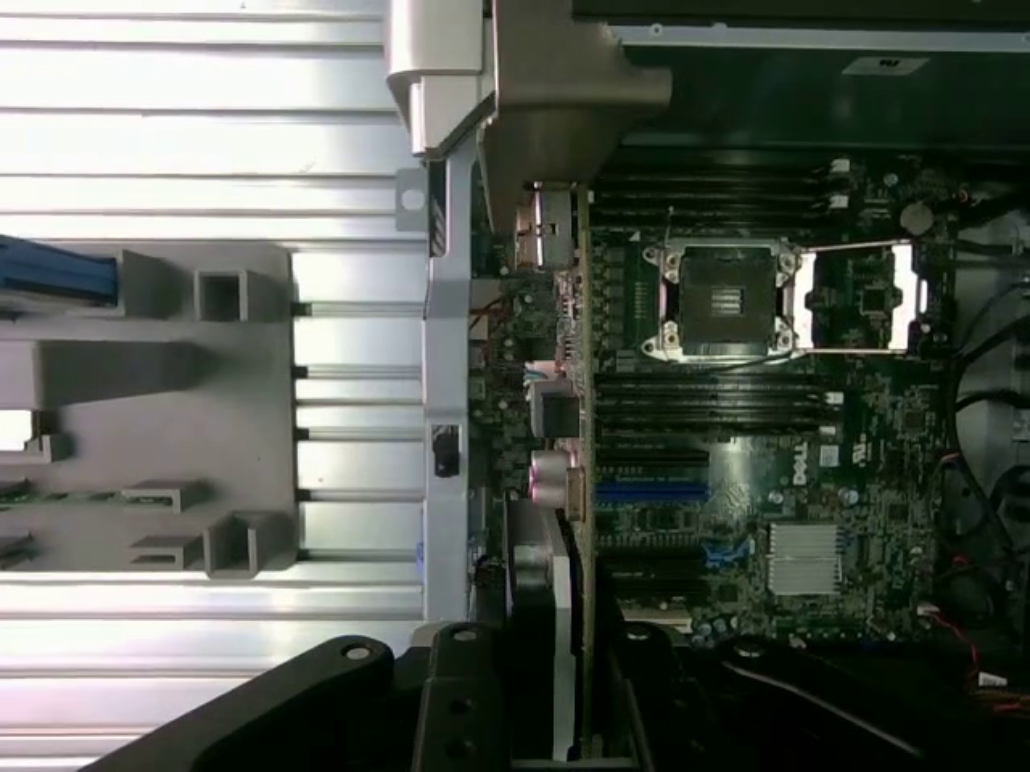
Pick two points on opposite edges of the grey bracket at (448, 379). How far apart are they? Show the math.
Real size ≈ 1.6 cm
Endpoints: (424, 379), (468, 379)
Size in the image = 468 - 424 = 44 px
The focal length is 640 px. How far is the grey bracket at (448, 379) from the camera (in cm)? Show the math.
Distance from the camera = focal length × real size / size in the image = 640 × 1.6 / 44 = 23.3 cm
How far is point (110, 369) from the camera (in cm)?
30.7
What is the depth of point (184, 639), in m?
0.410
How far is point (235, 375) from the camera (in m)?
0.395
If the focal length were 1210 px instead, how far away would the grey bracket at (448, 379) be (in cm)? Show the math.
Distance from the camera = focal length × real size / size in the image = 1210 × 1.6 / 44 = 44.0 cm
